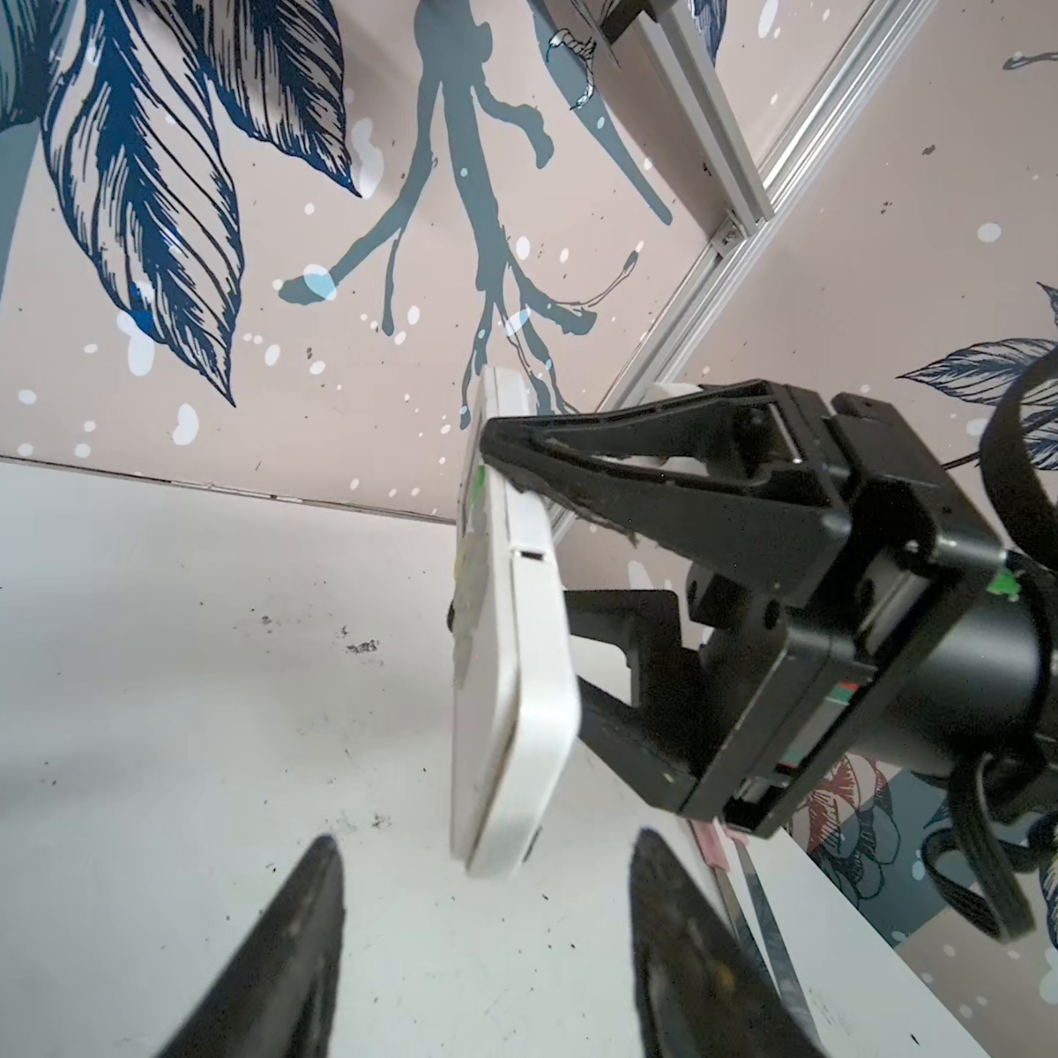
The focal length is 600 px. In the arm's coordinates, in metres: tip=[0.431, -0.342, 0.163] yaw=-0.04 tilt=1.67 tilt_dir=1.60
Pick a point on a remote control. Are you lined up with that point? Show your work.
Remote control: at (511, 659)
Where the gripper would land if lowered vertically: below the image
Gap right in the image ≈ -0.007 m
Gap up in the image ≈ 0.018 m
Image right, in the arm's axes = (cos(yaw), sin(yaw)) = (cos(-0.04), sin(-0.04)) = (0.999, -0.040)
Image up, in the arm's axes = (-sin(yaw), cos(yaw)) = (0.040, 0.999)
Move = gap right × image right + gap up × image up = -0.007 × (0.999, -0.040) + 0.018 × (0.040, 0.999) = (-0.006, 0.018) m
Goal = tip + move = (0.431, -0.342) + (-0.006, 0.018) = (0.425, -0.324) m
Distance to move = √((-0.006)² + 0.018²) = 0.019 m
Lined up (within 0.02 m)? 0.019 < 0.02, so yes
